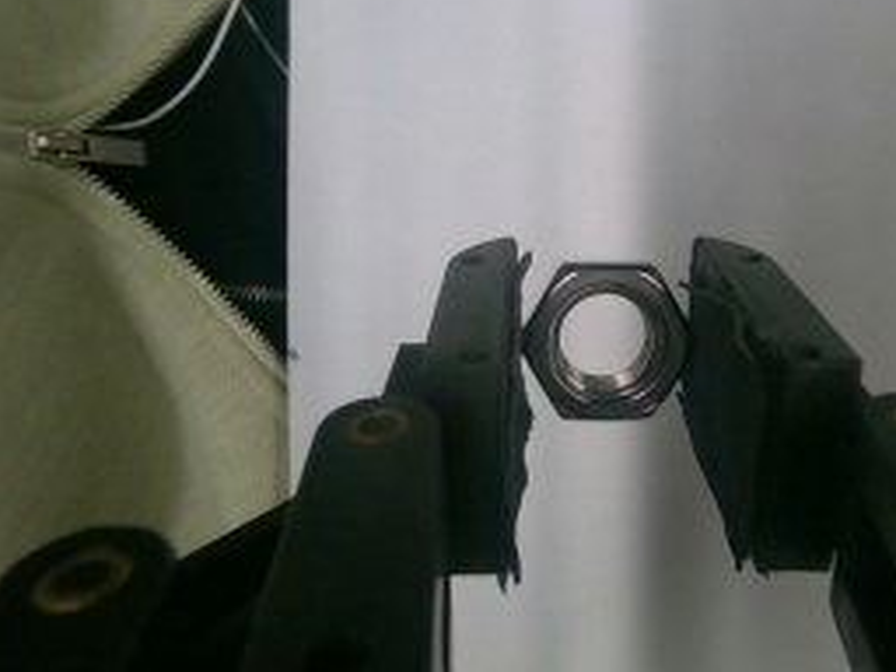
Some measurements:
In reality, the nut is 0.8 inches wide.
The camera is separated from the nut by 3.6 inches.
